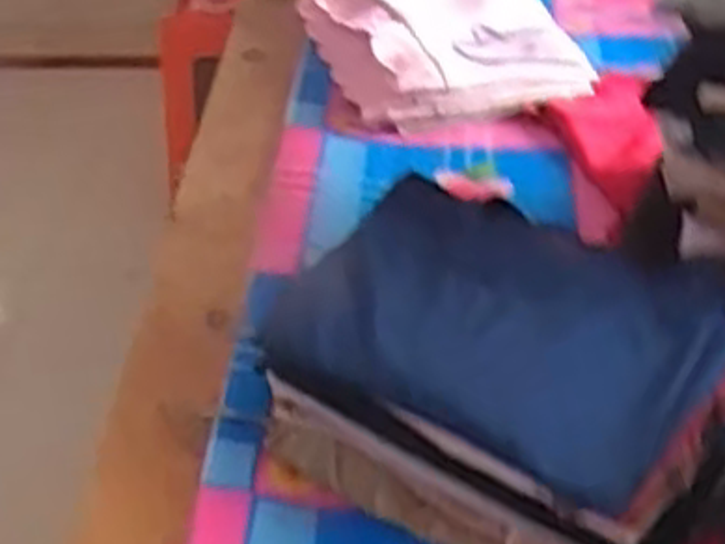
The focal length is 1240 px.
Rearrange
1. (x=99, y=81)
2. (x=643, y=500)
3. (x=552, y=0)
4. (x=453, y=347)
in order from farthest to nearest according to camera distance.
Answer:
(x=99, y=81)
(x=552, y=0)
(x=453, y=347)
(x=643, y=500)

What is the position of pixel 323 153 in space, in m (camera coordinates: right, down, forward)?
(-0.038, -0.117, 1.217)

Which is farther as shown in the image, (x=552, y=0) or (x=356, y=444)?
(x=552, y=0)

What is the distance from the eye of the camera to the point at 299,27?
139.6cm

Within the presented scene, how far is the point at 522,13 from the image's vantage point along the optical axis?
1.327 m

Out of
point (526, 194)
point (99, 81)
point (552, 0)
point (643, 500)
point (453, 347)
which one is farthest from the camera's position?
point (99, 81)

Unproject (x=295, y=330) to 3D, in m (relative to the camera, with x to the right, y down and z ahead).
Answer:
(-0.049, 0.042, 0.908)

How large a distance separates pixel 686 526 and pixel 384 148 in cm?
53.0

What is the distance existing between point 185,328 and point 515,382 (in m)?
0.289

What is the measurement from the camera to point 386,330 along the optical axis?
0.873 metres

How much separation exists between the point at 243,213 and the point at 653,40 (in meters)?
0.496

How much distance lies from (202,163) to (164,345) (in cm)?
30.3

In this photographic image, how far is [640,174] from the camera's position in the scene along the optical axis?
1.182 metres

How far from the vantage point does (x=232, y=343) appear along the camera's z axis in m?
0.968

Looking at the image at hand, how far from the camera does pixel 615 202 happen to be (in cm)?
118.7

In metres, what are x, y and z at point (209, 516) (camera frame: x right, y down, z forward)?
(-0.102, 0.163, 0.845)

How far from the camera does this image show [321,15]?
1.363 m

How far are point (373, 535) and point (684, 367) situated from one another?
0.773ft

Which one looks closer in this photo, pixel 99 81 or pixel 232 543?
pixel 232 543

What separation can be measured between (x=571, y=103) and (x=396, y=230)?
384mm

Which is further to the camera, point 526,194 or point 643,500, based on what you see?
point 526,194

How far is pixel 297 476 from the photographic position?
87.8 centimetres

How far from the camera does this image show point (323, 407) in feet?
2.891
